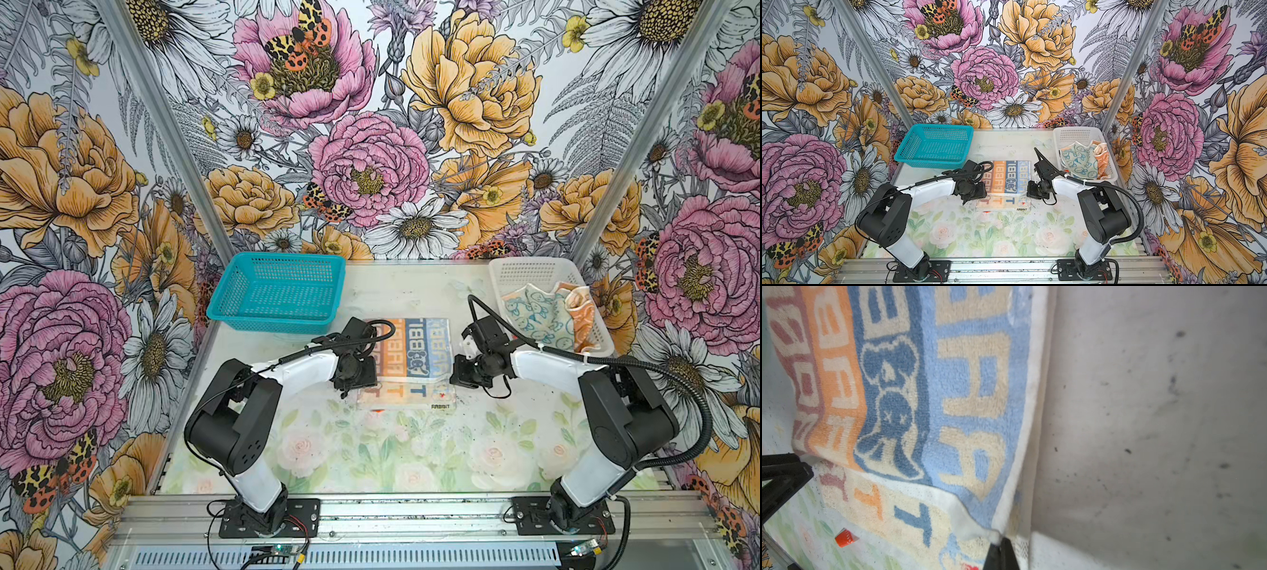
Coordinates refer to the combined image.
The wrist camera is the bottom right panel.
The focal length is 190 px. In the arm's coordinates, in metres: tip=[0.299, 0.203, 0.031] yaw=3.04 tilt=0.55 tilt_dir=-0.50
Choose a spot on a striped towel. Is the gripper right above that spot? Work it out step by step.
Striped towel: pixel (916, 386)
Going straight down, the gripper lands at: (1009, 532)
Offset right in the picture ≈ -0.054 m
Offset up in the picture ≈ 0.074 m
Picture right, in the arm's axes = (cos(yaw), sin(yaw)) = (cos(3.04), sin(3.04)) = (-0.995, 0.101)
Picture up, in the arm's axes = (-sin(yaw), cos(yaw)) = (-0.101, -0.995)
Move = offset right × picture right + offset up × picture up = -0.054 × (-0.995, 0.101) + 0.074 × (-0.101, -0.995) = (0.046, -0.079) m
Goal = tip + move = (0.299, 0.203) + (0.046, -0.079) = (0.345, 0.124) m
Distance to move = √(0.046² + (-0.079)²) = 0.091 m
Lined up (within 0.02 m)? 0.091 ≥ 0.02, so no
